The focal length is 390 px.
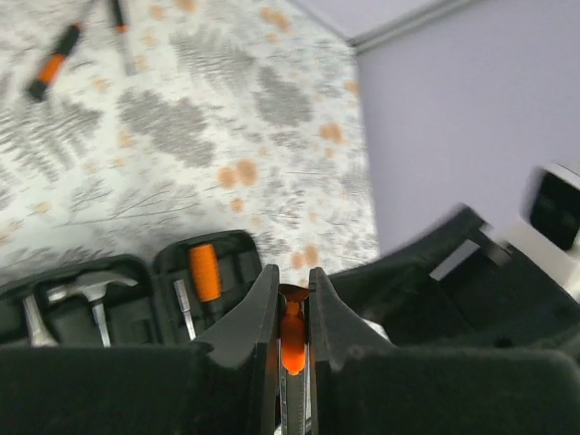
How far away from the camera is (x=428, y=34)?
2.715 ft

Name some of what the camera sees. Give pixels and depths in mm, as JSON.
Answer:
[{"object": "hammer", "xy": [94, 285], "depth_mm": 341}, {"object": "orange handle", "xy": [293, 334], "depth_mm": 124}]

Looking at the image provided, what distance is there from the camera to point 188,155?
47.6 cm

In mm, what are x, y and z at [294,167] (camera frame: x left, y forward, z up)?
(-8, 642, 82)

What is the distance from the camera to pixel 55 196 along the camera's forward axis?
353mm

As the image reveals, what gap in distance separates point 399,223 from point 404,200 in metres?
0.05

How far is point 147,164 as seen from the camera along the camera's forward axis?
43.1 cm

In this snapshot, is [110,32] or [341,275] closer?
[341,275]

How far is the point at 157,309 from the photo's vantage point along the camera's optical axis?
1.235 feet

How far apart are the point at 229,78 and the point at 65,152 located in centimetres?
26.4

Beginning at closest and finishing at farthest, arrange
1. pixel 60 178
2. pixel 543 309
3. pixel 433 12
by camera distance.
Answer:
pixel 543 309, pixel 60 178, pixel 433 12

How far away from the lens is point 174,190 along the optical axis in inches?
17.81

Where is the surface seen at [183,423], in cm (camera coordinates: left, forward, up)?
(1.0, 3.8, -2.0)

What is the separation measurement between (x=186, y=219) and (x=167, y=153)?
7.9 centimetres

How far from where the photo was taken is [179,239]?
0.45m

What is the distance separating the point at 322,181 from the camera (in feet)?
2.30

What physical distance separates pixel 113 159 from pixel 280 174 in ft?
0.88

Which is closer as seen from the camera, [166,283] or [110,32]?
[166,283]
